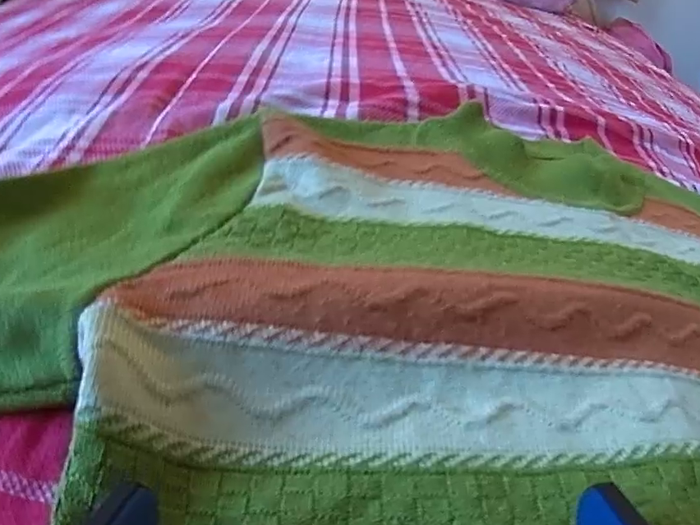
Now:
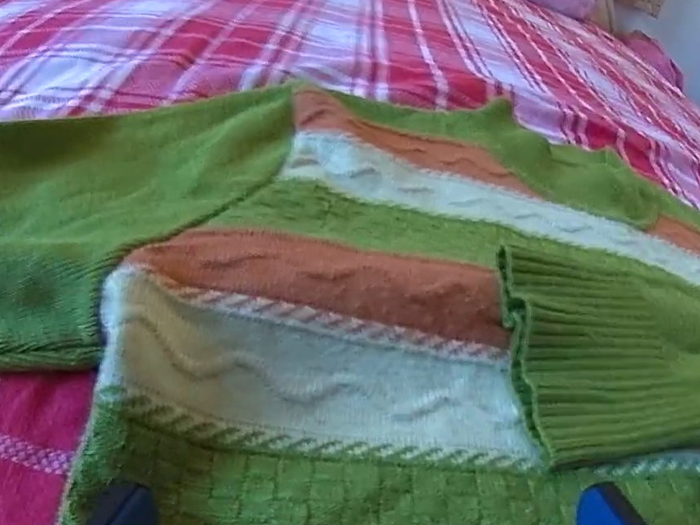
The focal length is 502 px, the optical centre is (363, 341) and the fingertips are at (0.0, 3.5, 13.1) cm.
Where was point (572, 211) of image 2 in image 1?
[549, 205]
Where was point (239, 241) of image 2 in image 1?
[206, 270]
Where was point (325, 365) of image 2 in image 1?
[292, 380]
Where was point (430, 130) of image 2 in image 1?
[399, 142]
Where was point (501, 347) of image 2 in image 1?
[472, 346]
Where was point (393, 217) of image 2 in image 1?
[361, 232]
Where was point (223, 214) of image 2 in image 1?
[194, 247]
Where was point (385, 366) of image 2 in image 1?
[353, 375]
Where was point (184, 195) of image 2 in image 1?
[158, 234]
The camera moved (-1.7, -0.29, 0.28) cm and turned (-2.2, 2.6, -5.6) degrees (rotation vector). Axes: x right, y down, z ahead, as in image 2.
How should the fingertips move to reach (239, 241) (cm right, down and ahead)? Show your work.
Match in image 1: (206, 270)
Lens distortion: small
Without the rotation = (206, 270) rotated by (2.2, -2.6, 5.6) degrees = (188, 233)
Parallax in x = 188 - 239 = -51 px
Pixels from centre = 188 - 363 = -175 px
Depth = (focal length · move right - pixels from centre · move ahead) / parallax = (502 · (-1.7) - (-175) · 0.28) / (-51) = (-853.4 - (-49)) / (-51) = -804.4 / (-51) = 15.8 cm
Right of the camera ≈ -4.1 cm
Down from the camera ≈ -3.3 cm
Offset = (right, down, depth) - fingertips = (-4.1, -3.3, 15.8) - (0.0, 3.5, 13.1) = (-4.1, -6.8, 2.7) cm
Between the fingers? no
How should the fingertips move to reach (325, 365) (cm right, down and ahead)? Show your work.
Match in image 1: (292, 380)
Lens distortion: small
Without the rotation = (292, 380) rotated by (2.2, -2.6, 5.6) degrees = (266, 353)
Parallax in x = 266 - 325 = -59 px
Pixels from centre = 266 - 363 = -97 px
Depth = (focal length · move right - pixels from centre · move ahead) / parallax = (502 · (-1.7) - (-97) · 0.28) / (-59) = (-853.4 - (-27.16)) / (-59) = -826.24 / (-59) = 14.0 cm
Right of the camera = (x - centre x) · depth / focal length = (325 - 363) · 14.0 / 502 = -1.1 cm
Down from the camera = (y - centre y) · depth / focal length = (365 - 341) · 14.0 / 502 = 0.7 cm
Offset = (right, down, depth) - fingertips = (-1.1, 0.7, 14.0) - (0.0, 3.5, 13.1) = (-1.1, -2.8, 0.9) cm
Between the fingers? no
